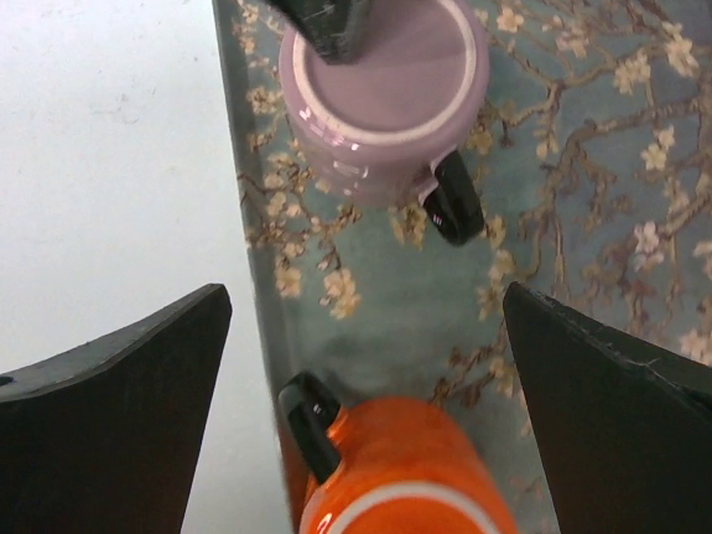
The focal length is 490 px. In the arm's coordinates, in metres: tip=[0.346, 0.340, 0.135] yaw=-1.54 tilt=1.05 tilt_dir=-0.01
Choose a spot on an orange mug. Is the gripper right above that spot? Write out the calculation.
Orange mug: pixel (395, 468)
Spot straight below the gripper: (356, 304)
Gap right in the picture ≈ 0.012 m
Gap up in the picture ≈ -0.061 m
Picture right, in the arm's axes = (cos(yaw), sin(yaw)) = (cos(-1.54), sin(-1.54)) = (0.031, -1.000)
Picture up, in the arm's axes = (-sin(yaw), cos(yaw)) = (1.000, 0.031)
Move = gap right · picture right + gap up · picture up = 0.012 · (0.031, -1.000) + (-0.061) · (1.000, 0.031) = (-0.061, -0.014) m
Target = tip + move = (0.346, 0.340) + (-0.061, -0.014) = (0.285, 0.326) m
Length of the move = √((-0.061)² + (-0.014)²) = 0.063 m
Lined up (within 0.02 m)? 0.063 ≥ 0.02, so no
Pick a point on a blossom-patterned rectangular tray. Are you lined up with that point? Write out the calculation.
Blossom-patterned rectangular tray: pixel (609, 149)
Spot straight below the gripper: (356, 304)
Gap right in the picture ≈ 0.144 m
Gap up in the picture ≈ 0.086 m
Picture right, in the arm's axes = (cos(yaw), sin(yaw)) = (cos(-1.54), sin(-1.54)) = (0.031, -1.000)
Picture up, in the arm's axes = (-sin(yaw), cos(yaw)) = (1.000, 0.031)
Move = gap right · picture right + gap up · picture up = 0.144 · (0.031, -1.000) + 0.086 · (1.000, 0.031) = (0.090, -0.141) m
Target = tip + move = (0.346, 0.340) + (0.090, -0.141) = (0.436, 0.199) m
Length of the move = √(0.090² + (-0.141)²) = 0.167 m
Lined up (within 0.02 m)? 0.167 ≥ 0.02, so no
